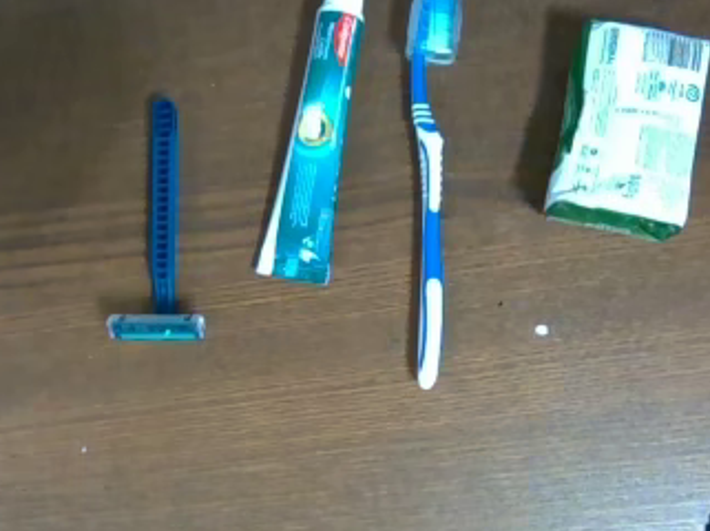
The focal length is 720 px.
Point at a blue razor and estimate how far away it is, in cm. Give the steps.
Location: (166, 328)
Opposite edges: (155, 98), (155, 341)
Span in the image = 341 - 98 = 243 px
Physical span ≈ 11.6 cm
Depth = focal length × physical span / span in the image = 720 × 11.6 / 243 = 34.4 cm
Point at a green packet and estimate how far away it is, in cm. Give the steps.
Location: (618, 189)
Opposite edges: (612, 229), (651, 29)
Span in the image = √((651 - 612)² + (229 - 29)²) = 204 px
Physical span ≈ 8.8 cm
Depth = focal length × physical span / span in the image = 720 × 8.8 / 204 = 31.1 cm
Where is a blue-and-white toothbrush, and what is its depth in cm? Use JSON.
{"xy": [436, 9], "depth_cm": 33.4}
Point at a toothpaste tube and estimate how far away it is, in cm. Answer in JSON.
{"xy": [295, 257], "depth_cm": 33.2}
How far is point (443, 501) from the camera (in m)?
0.327
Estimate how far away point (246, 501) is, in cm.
33.3
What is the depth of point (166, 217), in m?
0.341
